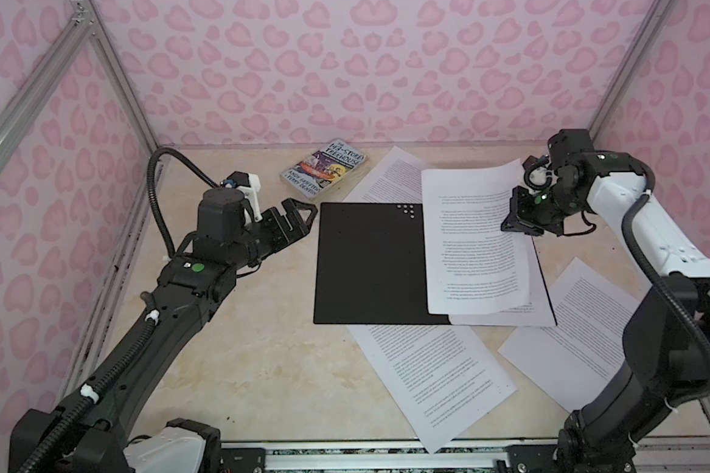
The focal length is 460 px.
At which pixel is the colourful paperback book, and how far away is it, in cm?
(327, 166), 115.9 cm
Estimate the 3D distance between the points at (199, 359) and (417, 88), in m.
0.781
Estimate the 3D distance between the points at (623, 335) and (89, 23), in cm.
108.0
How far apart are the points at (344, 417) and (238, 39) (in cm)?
80.9
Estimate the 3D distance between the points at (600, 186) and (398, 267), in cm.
48.5
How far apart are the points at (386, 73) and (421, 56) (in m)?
0.093
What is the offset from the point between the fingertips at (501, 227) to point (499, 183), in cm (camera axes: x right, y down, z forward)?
1.4, -8.6, 5.5
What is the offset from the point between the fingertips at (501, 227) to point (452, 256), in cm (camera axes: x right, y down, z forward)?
-9.5, 5.7, 0.1
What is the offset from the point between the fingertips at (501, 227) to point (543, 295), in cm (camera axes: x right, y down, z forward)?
11.3, 15.0, 7.5
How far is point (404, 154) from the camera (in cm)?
121.7
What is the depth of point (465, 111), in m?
1.192
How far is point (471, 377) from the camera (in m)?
0.848
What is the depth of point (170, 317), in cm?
52.1
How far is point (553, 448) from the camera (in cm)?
76.6
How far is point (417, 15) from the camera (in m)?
0.992
